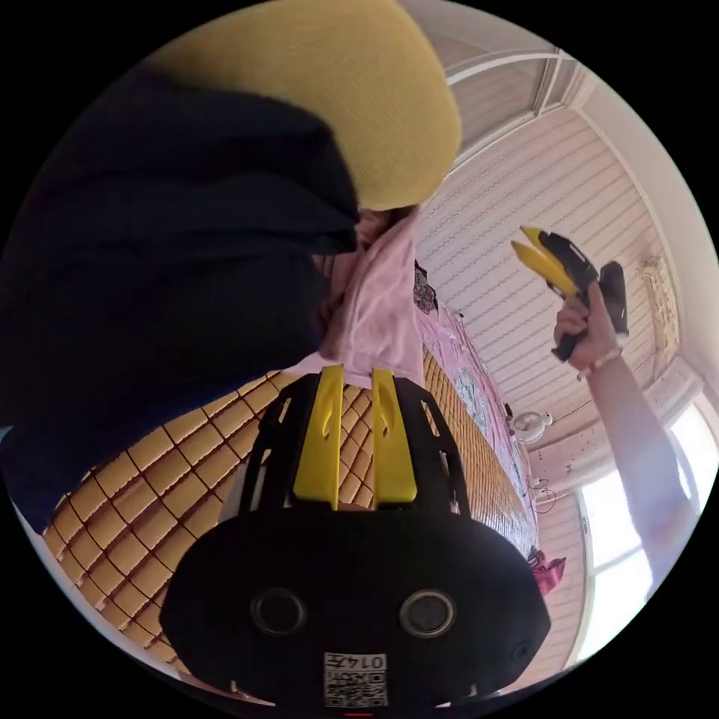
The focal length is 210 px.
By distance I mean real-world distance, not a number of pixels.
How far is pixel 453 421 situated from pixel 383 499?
550 millimetres

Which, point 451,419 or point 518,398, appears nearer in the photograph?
point 451,419

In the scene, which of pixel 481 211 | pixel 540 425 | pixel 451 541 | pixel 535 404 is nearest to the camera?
pixel 451 541

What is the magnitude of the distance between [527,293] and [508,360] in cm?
62.7

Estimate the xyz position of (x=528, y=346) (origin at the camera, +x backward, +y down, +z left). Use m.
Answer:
(-1.536, -0.185, -1.486)

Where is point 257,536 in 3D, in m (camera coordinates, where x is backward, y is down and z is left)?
(-0.042, 0.046, 0.029)

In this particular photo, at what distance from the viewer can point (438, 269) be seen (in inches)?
64.95

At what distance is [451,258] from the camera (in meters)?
1.57

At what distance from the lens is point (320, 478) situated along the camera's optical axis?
6.5 cm

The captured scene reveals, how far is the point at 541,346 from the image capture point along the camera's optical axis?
4.848ft

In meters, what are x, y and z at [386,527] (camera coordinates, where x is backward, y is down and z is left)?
(-0.047, 0.043, -0.007)

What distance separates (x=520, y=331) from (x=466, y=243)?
889mm

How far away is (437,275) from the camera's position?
1672 mm

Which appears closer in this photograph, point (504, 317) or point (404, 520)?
point (404, 520)

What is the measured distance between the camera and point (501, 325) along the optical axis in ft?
5.23

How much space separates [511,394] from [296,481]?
2208mm

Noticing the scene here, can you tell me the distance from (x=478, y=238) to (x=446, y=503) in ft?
6.55

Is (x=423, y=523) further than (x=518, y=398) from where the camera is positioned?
No

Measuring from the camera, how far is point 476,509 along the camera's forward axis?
41.7 cm

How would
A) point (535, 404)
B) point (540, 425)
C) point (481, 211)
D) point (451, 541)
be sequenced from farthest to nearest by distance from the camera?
point (535, 404) → point (481, 211) → point (540, 425) → point (451, 541)

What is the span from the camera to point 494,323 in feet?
5.30

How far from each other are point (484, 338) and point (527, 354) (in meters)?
0.44

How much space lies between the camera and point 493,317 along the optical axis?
1.60 m
